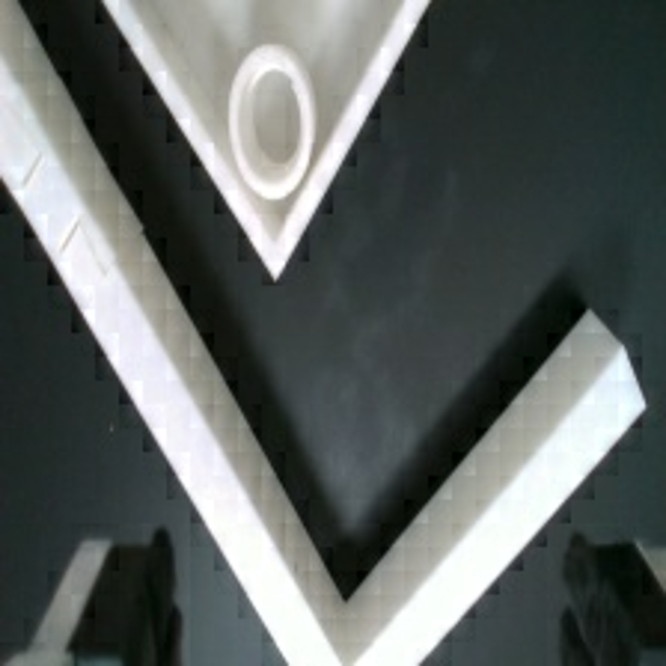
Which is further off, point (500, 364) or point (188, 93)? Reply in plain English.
Looks like point (500, 364).

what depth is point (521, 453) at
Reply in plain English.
Close to 21.3 centimeters.

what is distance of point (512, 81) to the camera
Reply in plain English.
About 20.8 centimeters.

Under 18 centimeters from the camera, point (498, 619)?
No.

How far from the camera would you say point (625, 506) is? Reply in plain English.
Close to 24.7 centimeters.

